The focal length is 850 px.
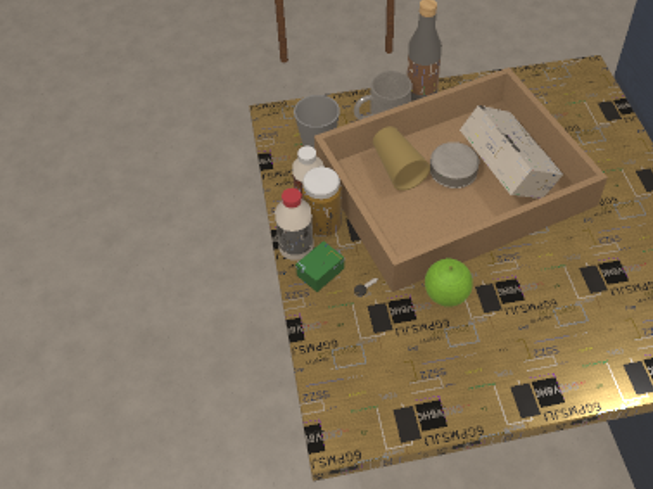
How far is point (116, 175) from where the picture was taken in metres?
2.697

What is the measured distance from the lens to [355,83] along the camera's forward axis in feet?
9.550

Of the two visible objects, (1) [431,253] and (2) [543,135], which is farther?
(2) [543,135]

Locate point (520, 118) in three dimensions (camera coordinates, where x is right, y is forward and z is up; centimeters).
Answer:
(36.4, 155.8, 23.6)

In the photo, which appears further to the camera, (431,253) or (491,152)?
(491,152)

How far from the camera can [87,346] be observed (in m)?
2.346

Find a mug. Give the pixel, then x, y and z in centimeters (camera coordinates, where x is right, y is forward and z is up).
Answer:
(389,88), at (11.9, 156.9, 29.2)

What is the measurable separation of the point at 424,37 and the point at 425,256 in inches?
16.10

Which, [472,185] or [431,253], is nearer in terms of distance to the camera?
[431,253]

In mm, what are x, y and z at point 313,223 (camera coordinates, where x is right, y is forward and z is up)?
(-20, 1398, 36)

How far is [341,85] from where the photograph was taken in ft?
9.540

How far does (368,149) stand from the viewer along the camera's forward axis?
153.6cm

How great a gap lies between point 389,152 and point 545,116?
0.288 metres

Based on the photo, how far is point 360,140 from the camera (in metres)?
1.506

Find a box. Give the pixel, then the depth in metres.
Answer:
[320, 266], 1.351 metres

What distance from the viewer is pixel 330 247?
137.2 centimetres

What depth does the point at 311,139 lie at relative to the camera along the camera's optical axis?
148.8cm

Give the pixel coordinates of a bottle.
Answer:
(294, 225)

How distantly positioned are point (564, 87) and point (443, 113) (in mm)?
266

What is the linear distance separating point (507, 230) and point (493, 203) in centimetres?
9.6
